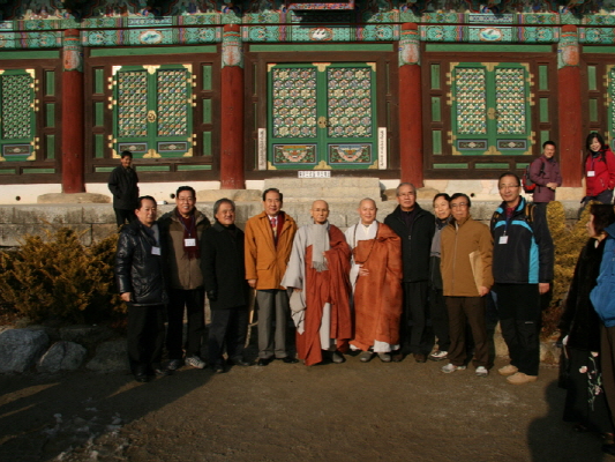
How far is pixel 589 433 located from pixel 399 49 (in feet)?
27.2

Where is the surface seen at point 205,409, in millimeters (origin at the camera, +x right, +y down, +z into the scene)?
(-766, 1347, 3784)

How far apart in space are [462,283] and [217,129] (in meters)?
6.94

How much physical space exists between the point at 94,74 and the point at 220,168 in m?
3.31

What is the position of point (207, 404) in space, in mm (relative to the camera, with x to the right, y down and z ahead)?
(-776, 1344, 3876)

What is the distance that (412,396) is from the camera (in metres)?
3.98

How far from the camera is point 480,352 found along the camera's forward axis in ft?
14.8

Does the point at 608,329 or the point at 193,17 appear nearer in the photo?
the point at 608,329

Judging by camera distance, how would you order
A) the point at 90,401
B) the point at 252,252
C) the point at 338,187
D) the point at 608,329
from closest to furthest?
the point at 608,329 → the point at 90,401 → the point at 252,252 → the point at 338,187

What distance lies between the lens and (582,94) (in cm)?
997

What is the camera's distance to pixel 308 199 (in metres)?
8.48

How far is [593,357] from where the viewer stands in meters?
3.27

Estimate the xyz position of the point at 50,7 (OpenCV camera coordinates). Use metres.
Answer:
(-5.23, -4.54, 10.26)

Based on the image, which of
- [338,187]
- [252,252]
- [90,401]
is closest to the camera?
[90,401]

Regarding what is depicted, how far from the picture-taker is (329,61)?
9.99m

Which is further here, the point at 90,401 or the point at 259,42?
the point at 259,42

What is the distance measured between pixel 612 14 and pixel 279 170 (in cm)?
745

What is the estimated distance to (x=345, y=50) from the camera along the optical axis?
32.8ft

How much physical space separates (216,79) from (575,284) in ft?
27.5

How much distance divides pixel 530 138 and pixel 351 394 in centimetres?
798

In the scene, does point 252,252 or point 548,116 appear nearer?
point 252,252

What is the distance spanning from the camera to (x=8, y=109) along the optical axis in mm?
10435

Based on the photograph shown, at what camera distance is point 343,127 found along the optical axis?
9.99 metres
